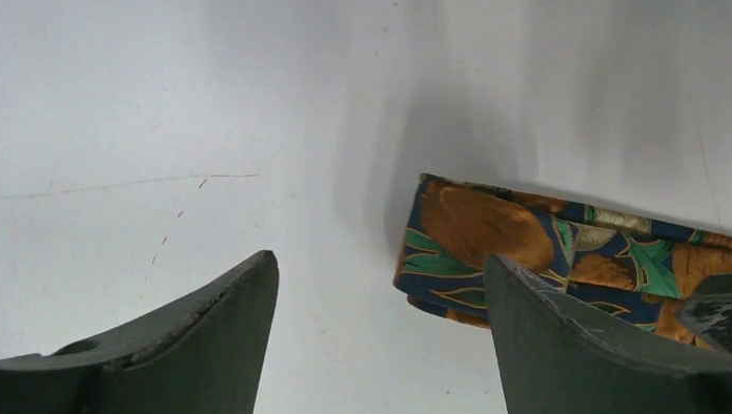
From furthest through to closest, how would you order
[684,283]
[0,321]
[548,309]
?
[684,283]
[0,321]
[548,309]

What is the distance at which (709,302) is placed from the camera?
17.3 centimetres

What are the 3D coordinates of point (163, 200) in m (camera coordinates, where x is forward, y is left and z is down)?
(0.237, 0.104, -0.004)

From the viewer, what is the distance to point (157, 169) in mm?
237

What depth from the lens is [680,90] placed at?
0.265 m

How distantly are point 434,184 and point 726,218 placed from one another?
0.198 m

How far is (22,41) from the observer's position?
0.766ft

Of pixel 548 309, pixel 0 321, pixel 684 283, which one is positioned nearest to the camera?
pixel 548 309

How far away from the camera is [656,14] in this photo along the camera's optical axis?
0.870ft

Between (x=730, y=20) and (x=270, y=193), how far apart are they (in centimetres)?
29.8

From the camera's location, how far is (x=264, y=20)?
9.63 inches

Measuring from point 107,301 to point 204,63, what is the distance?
0.433ft

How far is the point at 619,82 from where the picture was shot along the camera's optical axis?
0.859ft

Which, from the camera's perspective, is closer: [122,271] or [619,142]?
[122,271]

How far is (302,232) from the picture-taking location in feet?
0.797

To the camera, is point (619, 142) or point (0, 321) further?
point (619, 142)

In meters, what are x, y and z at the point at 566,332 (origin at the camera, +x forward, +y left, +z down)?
(0.082, -0.037, 0.023)

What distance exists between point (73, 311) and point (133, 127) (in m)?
0.098

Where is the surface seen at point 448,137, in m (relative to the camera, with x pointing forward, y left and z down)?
(0.252, -0.046, -0.039)

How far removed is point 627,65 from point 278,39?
204 millimetres

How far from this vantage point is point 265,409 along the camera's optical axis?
0.238 metres

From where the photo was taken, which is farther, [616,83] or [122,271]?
[616,83]

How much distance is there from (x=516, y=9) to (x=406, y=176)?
0.117 meters
